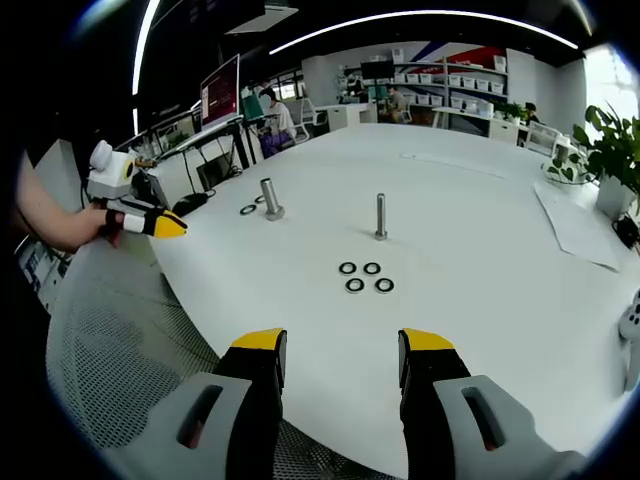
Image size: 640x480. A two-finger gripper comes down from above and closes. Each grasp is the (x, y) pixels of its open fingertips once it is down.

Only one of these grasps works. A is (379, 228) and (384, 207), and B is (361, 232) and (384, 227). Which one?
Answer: A

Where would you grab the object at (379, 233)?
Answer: [[363, 217], [397, 217]]

